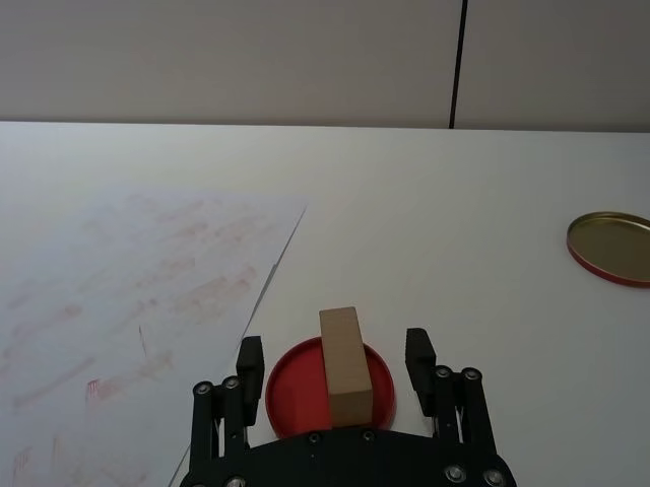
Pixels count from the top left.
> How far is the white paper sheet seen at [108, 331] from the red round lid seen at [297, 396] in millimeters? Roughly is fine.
134 mm.
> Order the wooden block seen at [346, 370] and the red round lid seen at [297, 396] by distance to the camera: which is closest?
The wooden block.
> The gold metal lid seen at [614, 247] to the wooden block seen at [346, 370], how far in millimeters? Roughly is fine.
214 mm.
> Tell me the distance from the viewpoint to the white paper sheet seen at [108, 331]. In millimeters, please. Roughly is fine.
254 mm.
